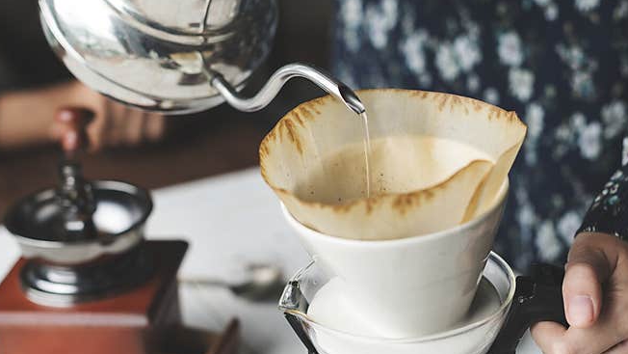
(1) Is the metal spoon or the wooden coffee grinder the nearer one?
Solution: the wooden coffee grinder
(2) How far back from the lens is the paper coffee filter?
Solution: 637 millimetres
